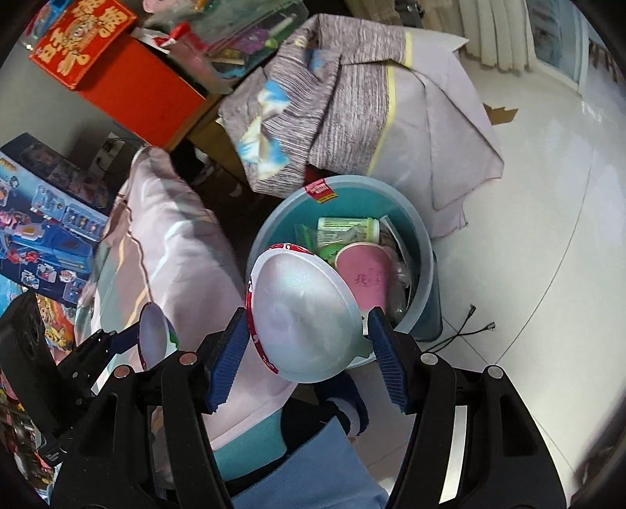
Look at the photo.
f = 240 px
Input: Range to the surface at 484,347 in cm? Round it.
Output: 46 cm
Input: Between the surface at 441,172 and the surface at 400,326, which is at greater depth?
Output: The surface at 441,172
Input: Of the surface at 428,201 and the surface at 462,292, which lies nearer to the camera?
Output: The surface at 428,201
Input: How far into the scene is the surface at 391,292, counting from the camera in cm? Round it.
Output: 24 cm
